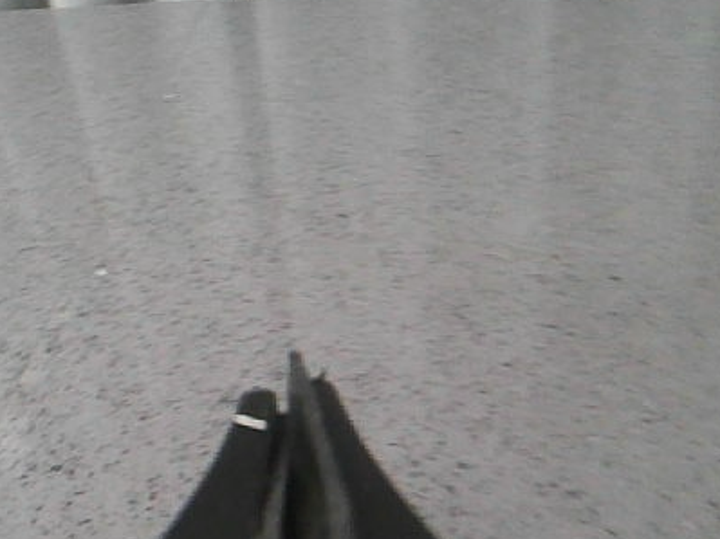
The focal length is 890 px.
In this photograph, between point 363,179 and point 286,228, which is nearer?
point 286,228

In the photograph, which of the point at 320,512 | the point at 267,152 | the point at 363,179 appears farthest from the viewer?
the point at 267,152

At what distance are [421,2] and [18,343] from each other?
0.451m

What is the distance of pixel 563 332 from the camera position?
1.155 feet

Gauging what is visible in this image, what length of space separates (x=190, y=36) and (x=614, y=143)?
33.1cm

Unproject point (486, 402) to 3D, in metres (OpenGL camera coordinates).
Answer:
(0.044, -0.046, -0.322)

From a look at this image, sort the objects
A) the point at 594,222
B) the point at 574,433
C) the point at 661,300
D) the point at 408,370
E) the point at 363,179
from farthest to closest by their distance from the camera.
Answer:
the point at 363,179
the point at 594,222
the point at 661,300
the point at 408,370
the point at 574,433

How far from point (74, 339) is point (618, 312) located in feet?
0.711

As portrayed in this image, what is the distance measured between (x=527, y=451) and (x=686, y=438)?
5.1 centimetres

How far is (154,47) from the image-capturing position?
25.14 inches

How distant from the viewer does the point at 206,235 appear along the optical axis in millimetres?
420

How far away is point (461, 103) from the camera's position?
1.741 ft

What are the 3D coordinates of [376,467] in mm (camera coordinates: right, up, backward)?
(2, -20, -93)

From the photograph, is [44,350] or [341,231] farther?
[341,231]

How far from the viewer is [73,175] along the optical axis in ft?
1.564

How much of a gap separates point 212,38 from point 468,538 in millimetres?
470

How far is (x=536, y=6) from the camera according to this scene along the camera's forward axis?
26.24 inches

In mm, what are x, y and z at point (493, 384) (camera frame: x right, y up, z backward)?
(47, -41, -329)

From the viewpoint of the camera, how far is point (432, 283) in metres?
0.381

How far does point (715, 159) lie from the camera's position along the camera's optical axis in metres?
0.460

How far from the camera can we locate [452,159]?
1.552 ft

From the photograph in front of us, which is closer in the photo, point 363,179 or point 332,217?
point 332,217

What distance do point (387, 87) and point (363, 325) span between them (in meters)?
0.241
